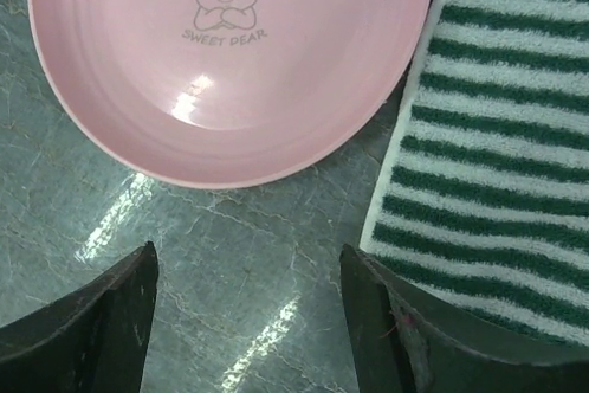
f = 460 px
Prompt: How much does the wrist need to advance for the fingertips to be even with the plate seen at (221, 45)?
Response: Around 0.136 m.

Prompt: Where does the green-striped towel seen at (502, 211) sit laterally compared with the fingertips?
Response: Right by 0.118 m.

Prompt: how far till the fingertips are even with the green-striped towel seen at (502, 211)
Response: Around 0.053 m.

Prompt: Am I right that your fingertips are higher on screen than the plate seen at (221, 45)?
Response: No.

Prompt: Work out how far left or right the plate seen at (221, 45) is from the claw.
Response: Left by 0.014 m.

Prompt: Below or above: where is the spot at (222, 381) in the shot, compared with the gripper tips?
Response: Below.

